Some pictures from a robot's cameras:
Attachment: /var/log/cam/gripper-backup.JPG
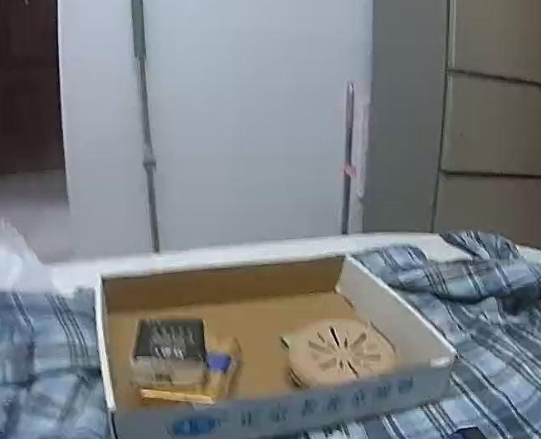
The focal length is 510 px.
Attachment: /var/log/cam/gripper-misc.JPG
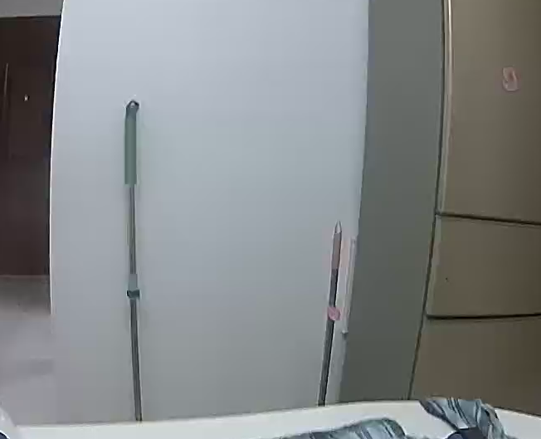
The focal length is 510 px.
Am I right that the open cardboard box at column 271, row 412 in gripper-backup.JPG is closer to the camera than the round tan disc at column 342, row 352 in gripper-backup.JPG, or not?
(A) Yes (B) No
(A) Yes
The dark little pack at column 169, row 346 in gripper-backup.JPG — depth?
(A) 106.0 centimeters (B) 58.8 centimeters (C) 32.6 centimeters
(C) 32.6 centimeters
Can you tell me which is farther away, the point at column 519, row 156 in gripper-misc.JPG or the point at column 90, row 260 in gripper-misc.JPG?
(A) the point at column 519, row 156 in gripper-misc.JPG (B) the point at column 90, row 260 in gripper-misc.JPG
(B) the point at column 90, row 260 in gripper-misc.JPG
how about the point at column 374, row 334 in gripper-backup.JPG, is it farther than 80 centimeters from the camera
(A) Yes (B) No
(B) No
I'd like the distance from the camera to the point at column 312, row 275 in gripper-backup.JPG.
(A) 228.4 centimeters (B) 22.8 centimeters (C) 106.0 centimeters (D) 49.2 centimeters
(D) 49.2 centimeters
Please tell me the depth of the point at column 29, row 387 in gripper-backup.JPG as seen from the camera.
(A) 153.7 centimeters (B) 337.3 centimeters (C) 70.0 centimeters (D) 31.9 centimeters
(D) 31.9 centimeters
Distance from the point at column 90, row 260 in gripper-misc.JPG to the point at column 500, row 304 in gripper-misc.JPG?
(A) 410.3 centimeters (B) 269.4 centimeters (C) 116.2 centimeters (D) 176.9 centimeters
(C) 116.2 centimeters
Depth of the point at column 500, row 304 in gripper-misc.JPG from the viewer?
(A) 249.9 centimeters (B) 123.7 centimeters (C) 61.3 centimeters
(B) 123.7 centimeters
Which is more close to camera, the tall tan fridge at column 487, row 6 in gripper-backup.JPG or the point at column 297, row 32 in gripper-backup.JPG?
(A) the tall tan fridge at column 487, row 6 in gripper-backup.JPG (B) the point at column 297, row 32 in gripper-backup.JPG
(A) the tall tan fridge at column 487, row 6 in gripper-backup.JPG
